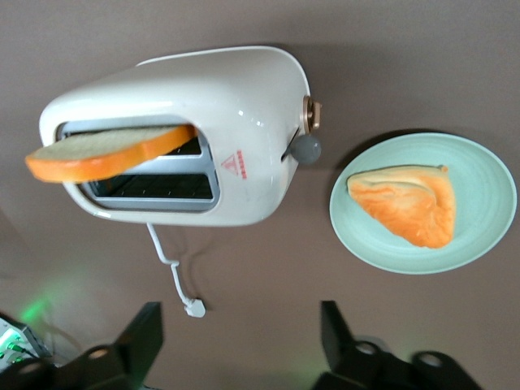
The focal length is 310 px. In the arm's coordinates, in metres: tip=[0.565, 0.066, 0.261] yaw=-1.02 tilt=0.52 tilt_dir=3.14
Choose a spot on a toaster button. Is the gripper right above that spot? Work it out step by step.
Toaster button: at (305, 149)
Where the gripper would land: (318, 124)
Offset right in the picture ≈ 0.006 m, after correcting for the viewing angle (in raw pixels, the point is left of the landing spot)
Offset up in the picture ≈ 0.028 m, after correcting for the viewing angle (in raw pixels, the point is below the landing spot)
Picture right, in the arm's axes = (cos(yaw), sin(yaw)) = (cos(-1.02), sin(-1.02)) = (0.523, -0.852)
Picture up, in the arm's axes = (-sin(yaw), cos(yaw)) = (0.852, 0.523)
Move = offset right · picture right + offset up · picture up = 0.006 · (0.523, -0.852) + 0.028 · (0.852, 0.523) = (0.027, 0.010) m
New position = tip + move = (0.565, 0.066) + (0.027, 0.010) = (0.592, 0.076) m
Distance to move = √(0.027² + 0.010²) = 0.029 m
Lined up (within 0.02 m)? 0.029 ≥ 0.02, so no
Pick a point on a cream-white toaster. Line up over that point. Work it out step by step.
Cream-white toaster: at (244, 97)
Where the gripper would land: (318, 124)
Offset right in the picture ≈ -0.037 m
Offset up in the picture ≈ 0.068 m
Picture right, in the arm's axes = (cos(yaw), sin(yaw)) = (cos(-1.02), sin(-1.02)) = (0.523, -0.852)
Picture up, in the arm's axes = (-sin(yaw), cos(yaw)) = (0.852, 0.523)
Move = offset right · picture right + offset up · picture up = -0.037 · (0.523, -0.852) + 0.068 · (0.852, 0.523) = (0.039, 0.067) m
New position = tip + move = (0.565, 0.066) + (0.039, 0.067) = (0.604, 0.133) m
Distance to move = √(0.039² + 0.067²) = 0.078 m
Lined up before moving (within 0.02 m)? 0.078 ≥ 0.02, so no
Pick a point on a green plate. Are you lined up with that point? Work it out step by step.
Green plate: at (479, 179)
Where the gripper would land: (318, 124)
Offset right in the picture ≈ 0.184 m
Offset up in the picture ≈ -0.047 m
Picture right, in the arm's axes = (cos(yaw), sin(yaw)) = (cos(-1.02), sin(-1.02)) = (0.523, -0.852)
Picture up, in the arm's axes = (-sin(yaw), cos(yaw)) = (0.852, 0.523)
Move = offset right · picture right + offset up · picture up = 0.184 · (0.523, -0.852) + (-0.047) · (0.852, 0.523) = (0.056, -0.181) m
New position = tip + move = (0.565, 0.066) + (0.056, -0.181) = (0.621, -0.115) m
Distance to move = √(0.056² + (-0.181)²) = 0.189 m
Lined up (within 0.02 m)? 0.189 ≥ 0.02, so no
